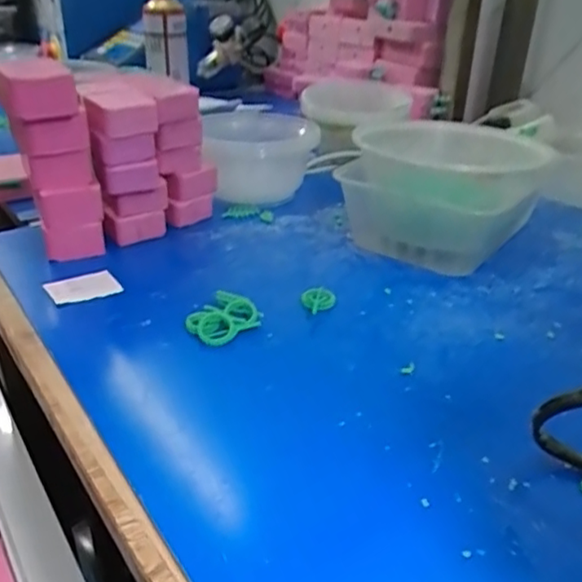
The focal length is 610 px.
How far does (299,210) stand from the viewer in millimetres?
617

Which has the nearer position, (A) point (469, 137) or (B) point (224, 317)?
(B) point (224, 317)

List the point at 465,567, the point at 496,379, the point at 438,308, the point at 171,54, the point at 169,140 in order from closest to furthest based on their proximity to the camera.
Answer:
the point at 465,567 < the point at 496,379 < the point at 438,308 < the point at 169,140 < the point at 171,54

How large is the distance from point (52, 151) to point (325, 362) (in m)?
0.259

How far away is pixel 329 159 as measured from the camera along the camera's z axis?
67.1cm

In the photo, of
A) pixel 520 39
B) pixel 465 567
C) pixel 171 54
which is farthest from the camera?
pixel 171 54

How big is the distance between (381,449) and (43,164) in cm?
32.7

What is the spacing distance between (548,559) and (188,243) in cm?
38.3

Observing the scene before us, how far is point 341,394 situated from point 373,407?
2.0 cm

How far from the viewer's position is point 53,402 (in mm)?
350

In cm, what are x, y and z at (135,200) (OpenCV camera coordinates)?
(-13.1, -7.6, 51.9)

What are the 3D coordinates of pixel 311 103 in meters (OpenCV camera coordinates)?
(0.027, -0.239, 0.785)

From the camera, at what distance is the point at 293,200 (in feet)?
2.064

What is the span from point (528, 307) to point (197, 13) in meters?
0.807

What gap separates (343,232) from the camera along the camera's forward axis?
22.47 inches

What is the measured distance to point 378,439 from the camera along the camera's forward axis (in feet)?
1.071

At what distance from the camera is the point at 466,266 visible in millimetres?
506

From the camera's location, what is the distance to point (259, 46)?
1218 mm

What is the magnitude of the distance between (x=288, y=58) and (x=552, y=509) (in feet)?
3.227

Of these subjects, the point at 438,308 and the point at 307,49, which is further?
the point at 307,49

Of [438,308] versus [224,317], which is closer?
[224,317]

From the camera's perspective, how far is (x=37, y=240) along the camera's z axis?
1.697 feet

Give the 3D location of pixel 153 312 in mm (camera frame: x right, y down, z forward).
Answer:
(-97, 15, 433)
